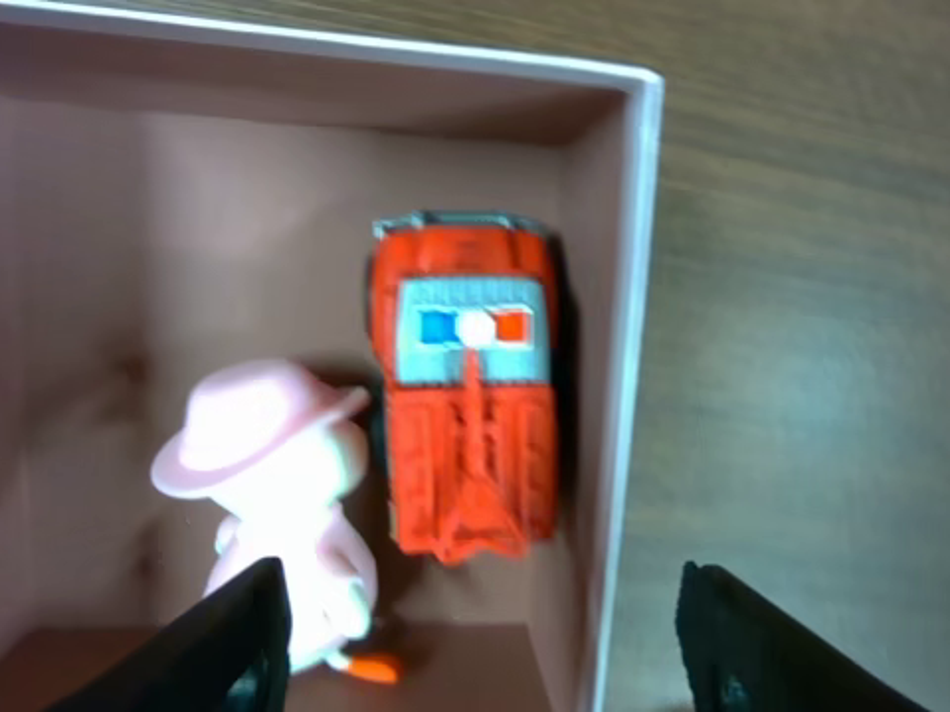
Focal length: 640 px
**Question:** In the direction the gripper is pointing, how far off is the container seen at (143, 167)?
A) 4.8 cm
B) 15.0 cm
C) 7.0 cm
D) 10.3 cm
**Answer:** B)

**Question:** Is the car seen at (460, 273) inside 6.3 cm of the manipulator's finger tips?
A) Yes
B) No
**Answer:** B)

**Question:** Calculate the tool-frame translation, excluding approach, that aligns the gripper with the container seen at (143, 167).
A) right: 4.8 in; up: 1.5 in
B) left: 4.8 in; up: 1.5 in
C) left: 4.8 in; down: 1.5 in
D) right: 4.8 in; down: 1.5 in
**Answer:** B)

